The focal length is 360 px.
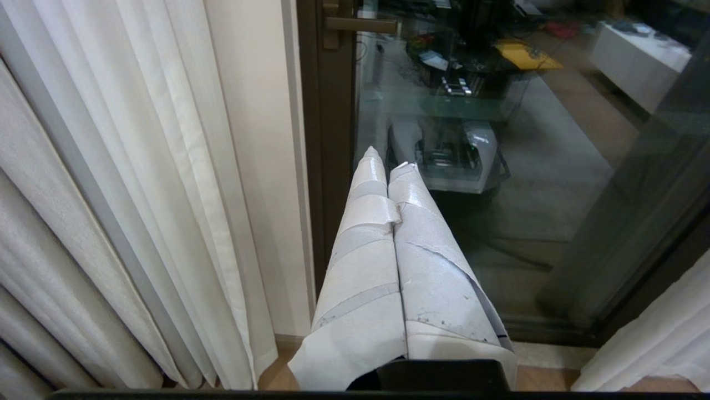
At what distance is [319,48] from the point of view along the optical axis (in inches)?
25.47

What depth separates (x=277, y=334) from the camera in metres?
1.168

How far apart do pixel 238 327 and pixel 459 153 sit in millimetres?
668

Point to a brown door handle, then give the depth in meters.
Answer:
(360, 23), 0.569 meters

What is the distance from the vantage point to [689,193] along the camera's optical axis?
82.8 cm

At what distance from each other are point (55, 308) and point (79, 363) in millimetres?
290

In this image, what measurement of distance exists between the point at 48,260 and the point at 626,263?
1361 mm

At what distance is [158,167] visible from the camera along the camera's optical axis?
1.787 ft

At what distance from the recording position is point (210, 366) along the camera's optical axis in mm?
993

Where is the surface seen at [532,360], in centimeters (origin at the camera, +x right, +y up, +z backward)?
(58.7, -50.4, -118.6)

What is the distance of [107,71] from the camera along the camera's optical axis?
43.3cm

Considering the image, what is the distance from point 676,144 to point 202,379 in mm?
1350

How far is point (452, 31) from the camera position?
0.632 metres

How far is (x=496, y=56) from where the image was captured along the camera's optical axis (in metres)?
0.658

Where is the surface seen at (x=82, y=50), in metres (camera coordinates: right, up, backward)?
(-0.330, 0.191, -0.426)

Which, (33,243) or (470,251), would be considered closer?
(33,243)

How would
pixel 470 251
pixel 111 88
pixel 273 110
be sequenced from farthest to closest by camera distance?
pixel 470 251, pixel 273 110, pixel 111 88
